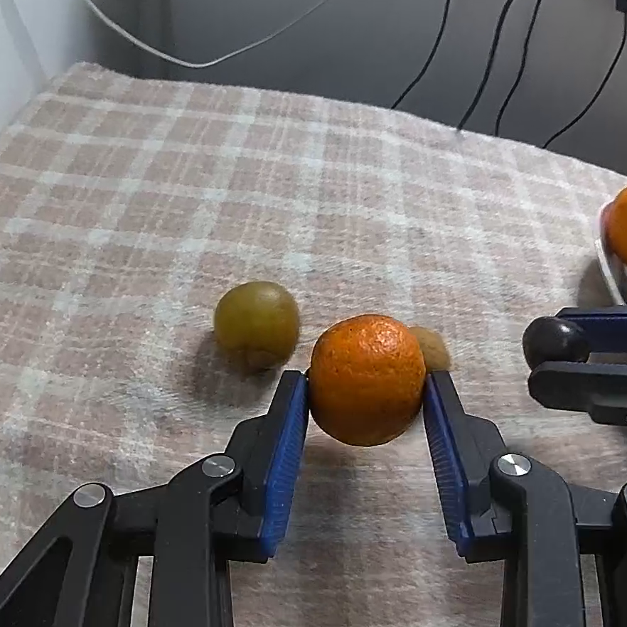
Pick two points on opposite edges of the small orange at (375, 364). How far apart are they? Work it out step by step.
Actual span ≈ 3.8 cm
Opposite edges: (329, 436), (402, 323)
Span in the image = √((402 - 329)² + (436 - 323)²) = 135 px
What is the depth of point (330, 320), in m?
0.183
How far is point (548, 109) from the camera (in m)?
0.464
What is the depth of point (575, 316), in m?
0.152
